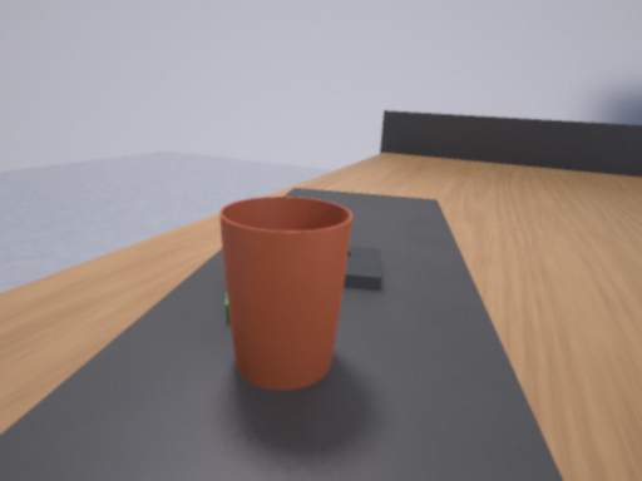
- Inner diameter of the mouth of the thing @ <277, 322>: 7.4 cm
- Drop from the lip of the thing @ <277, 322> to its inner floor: 9.9 cm
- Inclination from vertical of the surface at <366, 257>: 90 degrees
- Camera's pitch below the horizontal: 19 degrees
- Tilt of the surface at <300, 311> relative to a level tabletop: 86 degrees
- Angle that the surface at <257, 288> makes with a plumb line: 3 degrees
